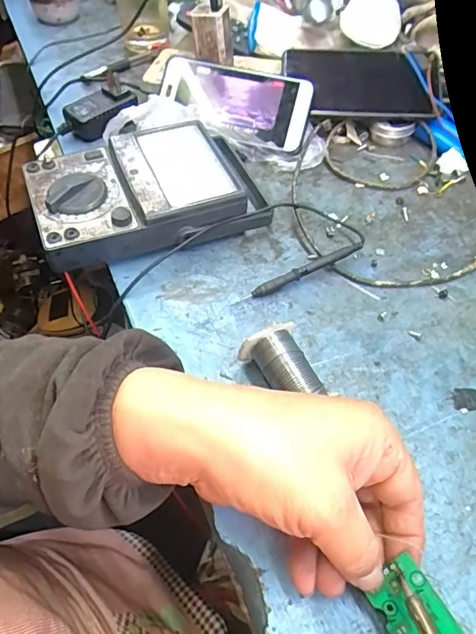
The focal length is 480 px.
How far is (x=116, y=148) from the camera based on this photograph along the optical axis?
42.0 cm

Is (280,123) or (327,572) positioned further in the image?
(280,123)

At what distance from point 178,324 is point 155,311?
22 mm

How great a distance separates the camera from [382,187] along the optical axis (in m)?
0.469

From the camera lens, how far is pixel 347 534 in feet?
0.714

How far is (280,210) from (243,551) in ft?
0.940

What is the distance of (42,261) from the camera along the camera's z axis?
1.442 metres

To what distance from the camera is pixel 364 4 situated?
1.882 feet

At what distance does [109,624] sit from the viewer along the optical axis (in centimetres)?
30.2

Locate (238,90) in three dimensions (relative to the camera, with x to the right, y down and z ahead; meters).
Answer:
(0.000, -0.229, 0.489)

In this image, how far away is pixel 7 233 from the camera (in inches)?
60.49

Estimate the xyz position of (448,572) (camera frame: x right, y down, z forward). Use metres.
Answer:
(0.118, 0.143, 0.271)

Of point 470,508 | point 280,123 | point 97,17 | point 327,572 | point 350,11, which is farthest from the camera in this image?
point 97,17

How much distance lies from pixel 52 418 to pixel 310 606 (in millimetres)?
168

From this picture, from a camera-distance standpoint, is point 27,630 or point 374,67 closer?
point 27,630

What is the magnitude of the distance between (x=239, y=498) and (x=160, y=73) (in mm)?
468

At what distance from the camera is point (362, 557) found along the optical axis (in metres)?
0.226

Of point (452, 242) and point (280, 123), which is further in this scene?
point (280, 123)

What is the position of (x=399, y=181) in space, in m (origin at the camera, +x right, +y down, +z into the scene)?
(0.158, -0.133, 0.476)

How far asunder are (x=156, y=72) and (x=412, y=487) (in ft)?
1.590

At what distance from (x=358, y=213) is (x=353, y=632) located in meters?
0.332

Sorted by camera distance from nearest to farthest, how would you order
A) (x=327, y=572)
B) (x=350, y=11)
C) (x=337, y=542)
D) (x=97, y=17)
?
(x=337, y=542), (x=327, y=572), (x=350, y=11), (x=97, y=17)

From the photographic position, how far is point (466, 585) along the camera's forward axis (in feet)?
0.878
